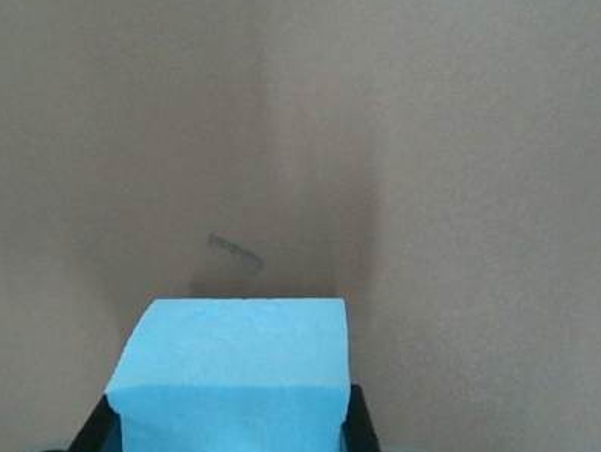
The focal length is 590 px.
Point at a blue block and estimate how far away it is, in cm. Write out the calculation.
Location: (228, 390)
Opposite edges: (122, 435), (339, 435)
Apparent size = 339 - 122 = 217 px
Real size ~ 5.0 cm
Depth = focal length * real size / apparent size = 590 * 5.0 / 217 = 13.6 cm
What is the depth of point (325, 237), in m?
0.19
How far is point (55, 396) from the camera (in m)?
0.21
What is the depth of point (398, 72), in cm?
18.5
